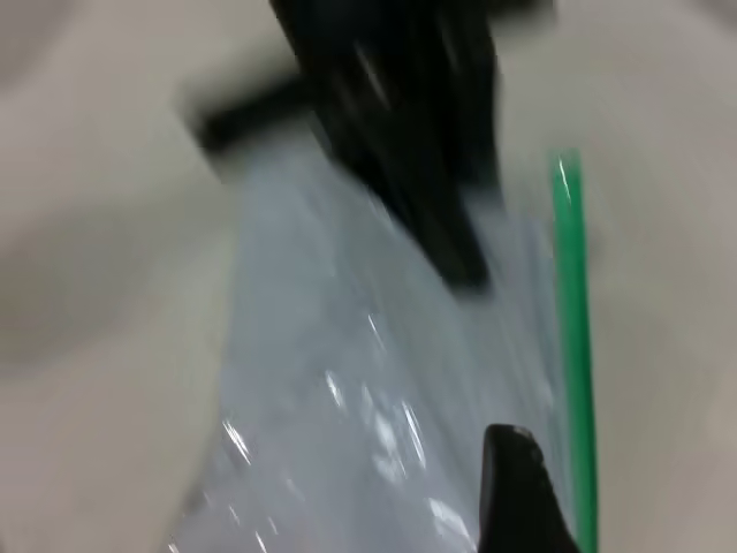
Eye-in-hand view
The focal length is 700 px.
[request] Of the two, the point at (222, 85) and the bag at (347, 393), which is closest to the camera?
[reply] bag at (347, 393)
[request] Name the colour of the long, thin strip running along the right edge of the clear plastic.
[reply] Green
[request] I'd like to know the distance between the bag at (347, 393) and the point at (372, 507). Report lengths in cm. Digits only.
[reply] 7
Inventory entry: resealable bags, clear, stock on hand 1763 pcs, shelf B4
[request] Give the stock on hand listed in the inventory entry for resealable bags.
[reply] 1763 pcs
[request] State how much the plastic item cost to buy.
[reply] Can't tell from the photo
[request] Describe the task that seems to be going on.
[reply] Handling a clear plastic bag, perhaps to grasp it
